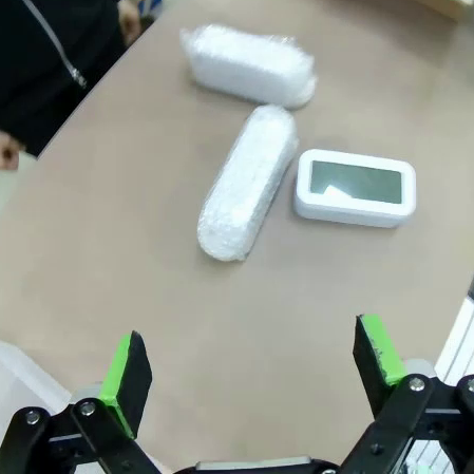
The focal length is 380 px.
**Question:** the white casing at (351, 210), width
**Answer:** It measures about 3.1 in.

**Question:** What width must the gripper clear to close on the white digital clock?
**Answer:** I'd put it at 3.1 in.

